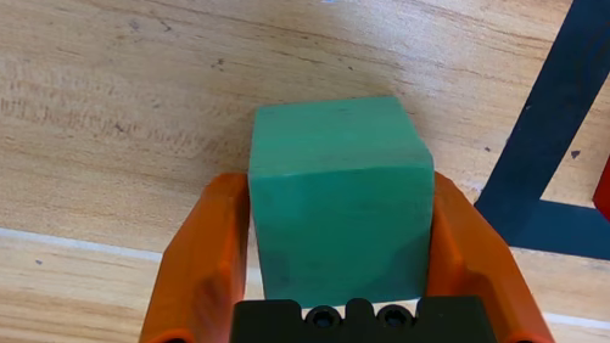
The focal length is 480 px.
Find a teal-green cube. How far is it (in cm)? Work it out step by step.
Pixel: (340, 169)
Endpoints: (252, 209), (432, 195)
Size in the image = √((432 - 252)² + (209 - 195)²) = 181 px
Actual size ≈ 3.9 cm
Distance from the camera = focal length × actual size / size in the image = 480 × 3.9 / 181 = 10.3 cm
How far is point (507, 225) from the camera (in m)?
0.160
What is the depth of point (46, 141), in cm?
14.0
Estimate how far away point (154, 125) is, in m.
0.139
